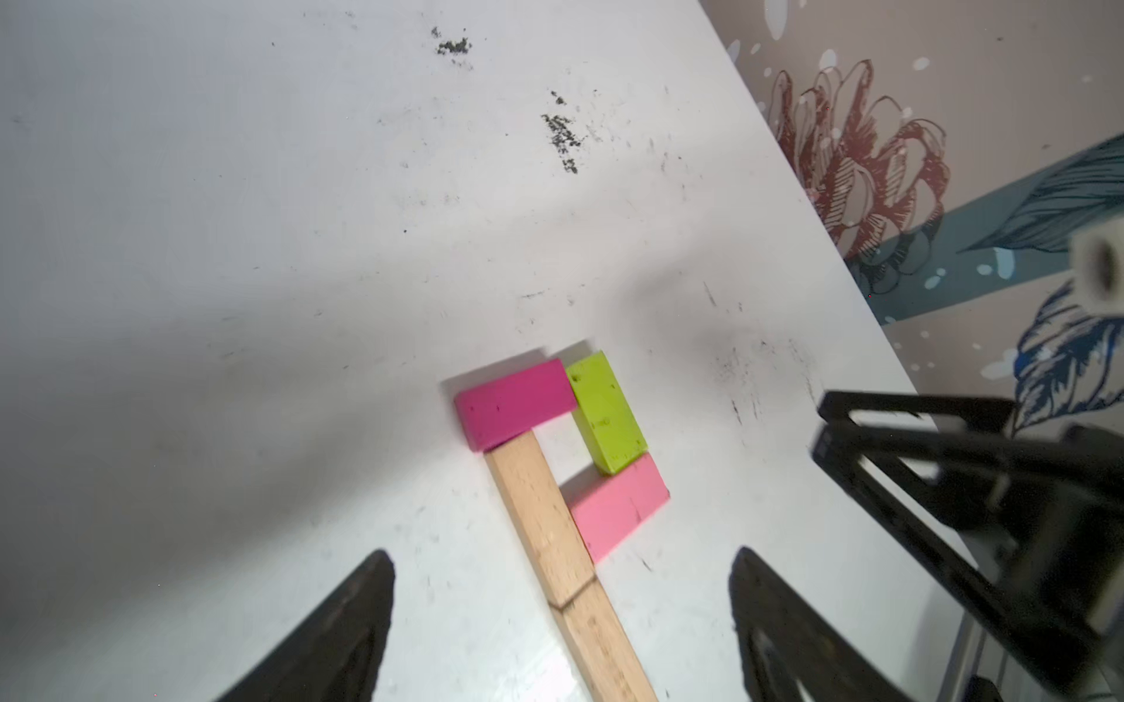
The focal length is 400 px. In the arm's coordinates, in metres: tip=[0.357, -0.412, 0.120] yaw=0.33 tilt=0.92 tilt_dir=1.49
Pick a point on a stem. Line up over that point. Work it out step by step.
Stem: pixel (542, 517)
Going straight down, the gripper lands at: (452, 534)
Offset right in the image: about 0.040 m
Offset up in the image: about 0.006 m
Image right, in the arm's axes = (cos(yaw), sin(yaw)) = (cos(0.33), sin(0.33)) = (0.946, 0.324)
Image up, in the arm's axes = (-sin(yaw), cos(yaw)) = (-0.324, 0.946)
Move = offset right * image right + offset up * image up = 0.040 * (0.946, 0.324) + 0.006 * (-0.324, 0.946) = (0.036, 0.019) m
Goal = tip + move = (0.357, -0.412) + (0.036, 0.019) = (0.393, -0.393) m
Distance to move = sqrt(0.036^2 + 0.019^2) = 0.041 m
Lined up before moving (within 0.02 m)? 0.041 >= 0.02, so no
